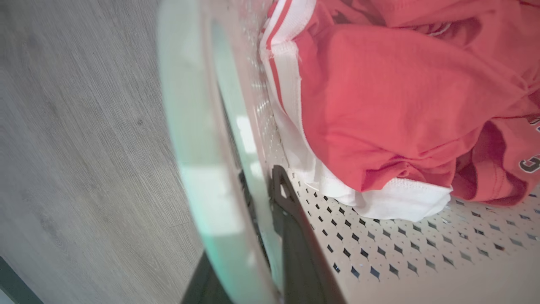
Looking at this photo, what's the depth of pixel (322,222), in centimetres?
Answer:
Approximately 19.1cm.
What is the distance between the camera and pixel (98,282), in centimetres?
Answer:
Approximately 52.6cm.
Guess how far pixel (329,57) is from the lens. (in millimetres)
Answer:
Approximately 125mm.
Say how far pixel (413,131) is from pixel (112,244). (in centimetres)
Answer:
Approximately 63.4cm.
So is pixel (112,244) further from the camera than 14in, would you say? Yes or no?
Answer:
Yes.
